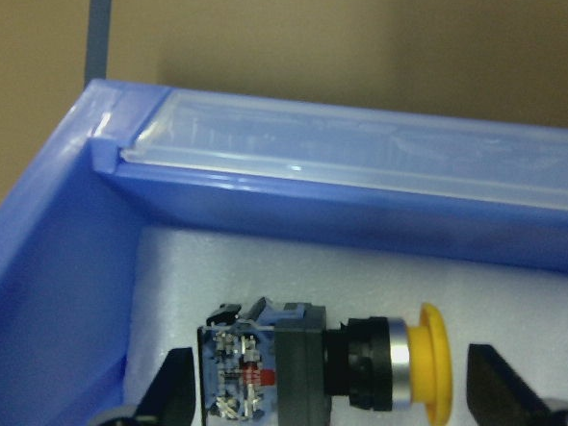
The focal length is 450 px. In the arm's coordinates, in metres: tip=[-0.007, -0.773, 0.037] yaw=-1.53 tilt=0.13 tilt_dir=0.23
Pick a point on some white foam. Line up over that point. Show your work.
White foam: at (534, 314)
Where the gripper would land: (327, 356)
Gap right in the image ~ 0.079 m
Gap up in the image ~ 0.012 m
Image right, in the arm's axes = (cos(yaw), sin(yaw)) = (cos(-1.53), sin(-1.53)) = (0.041, -0.999)
Image up, in the arm's axes = (-sin(yaw), cos(yaw)) = (0.999, 0.041)
Move = gap right * image right + gap up * image up = 0.079 * (0.041, -0.999) + 0.012 * (0.999, 0.041) = (0.015, -0.078) m
Target = tip + move = (-0.007, -0.773) + (0.015, -0.078) = (0.008, -0.851) m
Length of the move = sqrt(0.015**2 + (-0.078)**2) = 0.079 m
Lined up before the move (within 0.02 m)? 0.079 >= 0.02, so no
